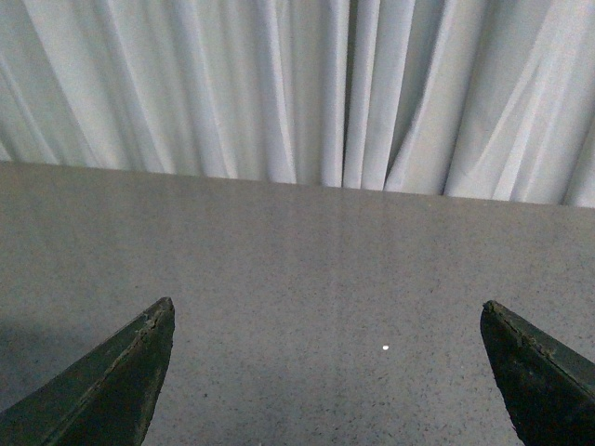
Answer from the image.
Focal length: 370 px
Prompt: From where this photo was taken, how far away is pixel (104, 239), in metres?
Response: 0.564 meters.

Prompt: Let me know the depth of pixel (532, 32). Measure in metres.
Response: 0.454 meters.

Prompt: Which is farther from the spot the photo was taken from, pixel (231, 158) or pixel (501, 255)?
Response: Pixel (231, 158).

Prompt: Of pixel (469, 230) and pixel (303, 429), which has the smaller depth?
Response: Pixel (303, 429).

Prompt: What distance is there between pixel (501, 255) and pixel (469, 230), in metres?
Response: 0.066 meters.

